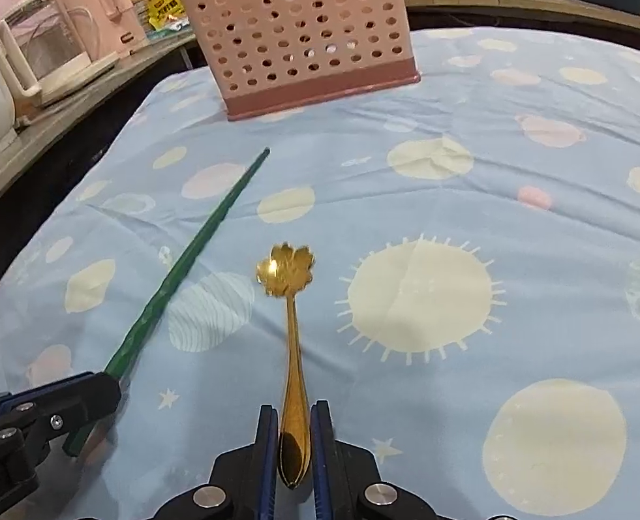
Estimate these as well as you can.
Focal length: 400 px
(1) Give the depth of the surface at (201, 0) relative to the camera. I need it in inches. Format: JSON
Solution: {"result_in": 11.2}
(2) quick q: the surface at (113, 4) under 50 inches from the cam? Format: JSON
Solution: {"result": true}
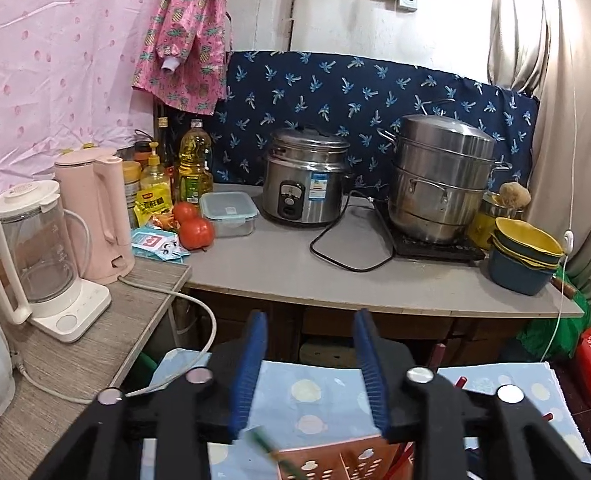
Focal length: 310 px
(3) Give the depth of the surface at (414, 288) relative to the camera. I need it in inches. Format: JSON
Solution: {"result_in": 26.3}
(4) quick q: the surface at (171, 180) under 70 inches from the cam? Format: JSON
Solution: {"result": true}
